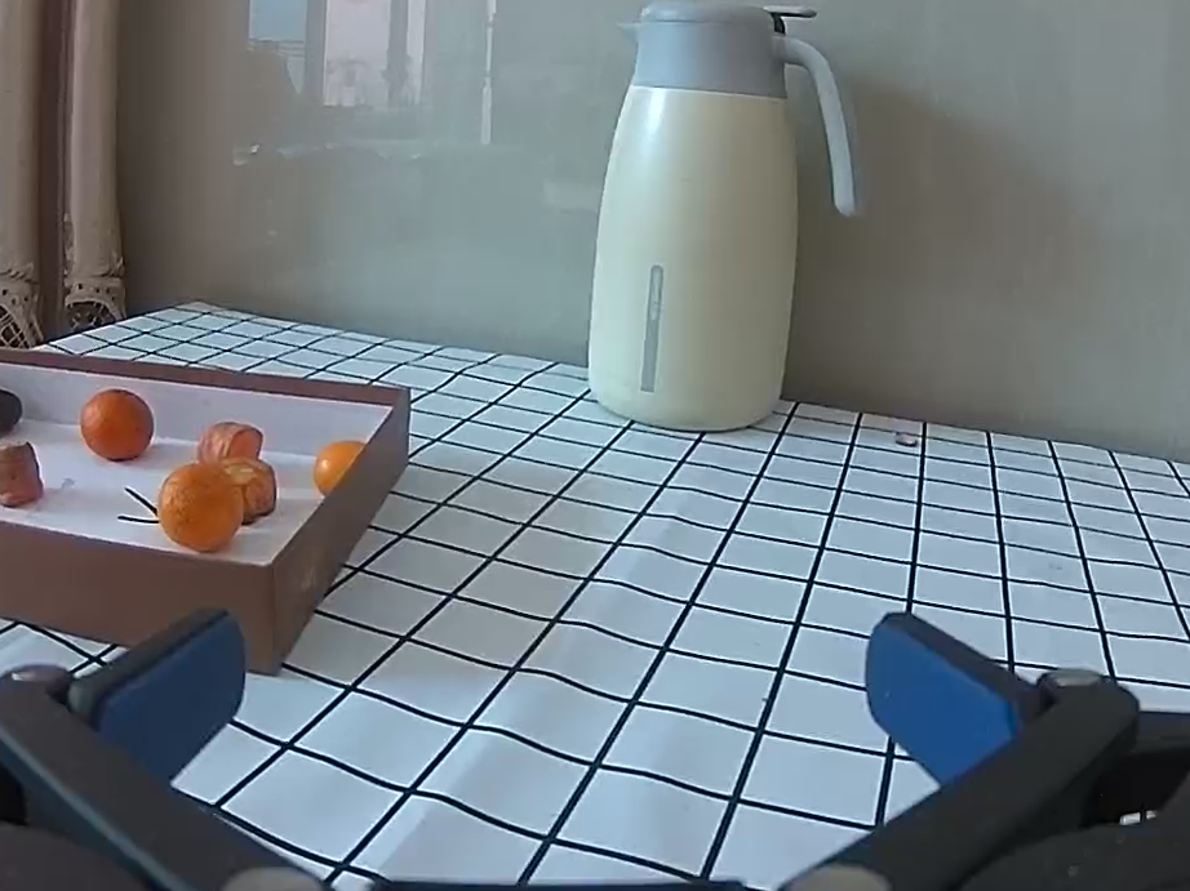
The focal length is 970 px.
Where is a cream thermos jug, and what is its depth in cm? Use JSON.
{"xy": [700, 187], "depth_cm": 58.2}
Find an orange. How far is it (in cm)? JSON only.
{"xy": [198, 502], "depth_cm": 41.0}
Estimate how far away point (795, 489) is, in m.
0.541
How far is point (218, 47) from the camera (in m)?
0.844
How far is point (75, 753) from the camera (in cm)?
7.1
